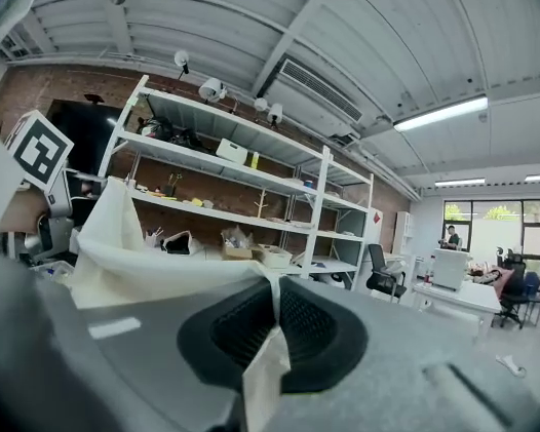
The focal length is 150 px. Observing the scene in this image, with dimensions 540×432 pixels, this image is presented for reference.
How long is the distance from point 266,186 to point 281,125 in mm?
1010

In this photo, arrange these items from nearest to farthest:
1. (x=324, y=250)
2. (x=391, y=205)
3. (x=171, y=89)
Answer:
1. (x=171, y=89)
2. (x=324, y=250)
3. (x=391, y=205)

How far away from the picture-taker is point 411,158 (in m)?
2.378

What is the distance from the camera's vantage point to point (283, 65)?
1141mm

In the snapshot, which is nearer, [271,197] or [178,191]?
[178,191]

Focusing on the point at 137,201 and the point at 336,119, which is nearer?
the point at 137,201

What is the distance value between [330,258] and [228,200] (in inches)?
68.66

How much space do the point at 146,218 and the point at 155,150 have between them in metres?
0.766

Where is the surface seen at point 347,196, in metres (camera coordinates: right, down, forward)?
(1.425, -0.344, 2.629)

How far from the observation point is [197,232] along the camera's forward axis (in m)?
1.714

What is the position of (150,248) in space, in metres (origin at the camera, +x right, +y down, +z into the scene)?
(-0.937, 0.273, 1.056)

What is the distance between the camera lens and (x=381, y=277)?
172.0cm

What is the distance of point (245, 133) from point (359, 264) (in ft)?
7.227

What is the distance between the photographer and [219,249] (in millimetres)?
1615

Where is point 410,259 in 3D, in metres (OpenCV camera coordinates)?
(3.552, 1.197, 3.068)

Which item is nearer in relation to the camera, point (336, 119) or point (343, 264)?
point (336, 119)

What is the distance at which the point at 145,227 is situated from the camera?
147.5cm

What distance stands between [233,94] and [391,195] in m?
4.321

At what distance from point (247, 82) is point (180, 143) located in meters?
1.535

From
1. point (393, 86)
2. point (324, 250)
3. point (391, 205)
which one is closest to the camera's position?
point (393, 86)

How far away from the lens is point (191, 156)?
1068 mm

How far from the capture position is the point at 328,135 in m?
2.154

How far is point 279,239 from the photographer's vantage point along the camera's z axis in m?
2.147
